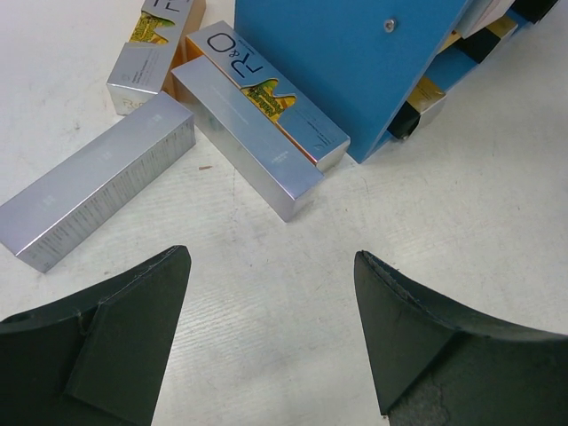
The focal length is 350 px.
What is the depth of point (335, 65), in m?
0.30
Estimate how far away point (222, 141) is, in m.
0.32
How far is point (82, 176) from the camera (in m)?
0.26
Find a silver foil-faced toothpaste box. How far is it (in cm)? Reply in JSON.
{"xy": [48, 219], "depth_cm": 23.9}
